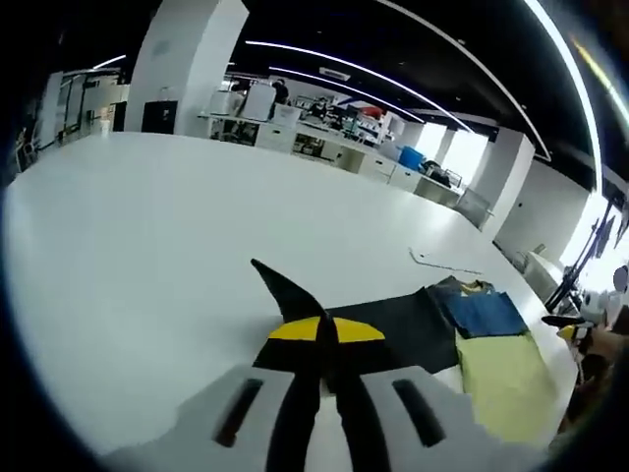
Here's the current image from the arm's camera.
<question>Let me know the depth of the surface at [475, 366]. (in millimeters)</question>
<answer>197 mm.</answer>
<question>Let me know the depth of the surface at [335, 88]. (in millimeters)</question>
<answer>5071 mm.</answer>
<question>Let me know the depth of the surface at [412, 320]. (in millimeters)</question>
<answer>268 mm.</answer>
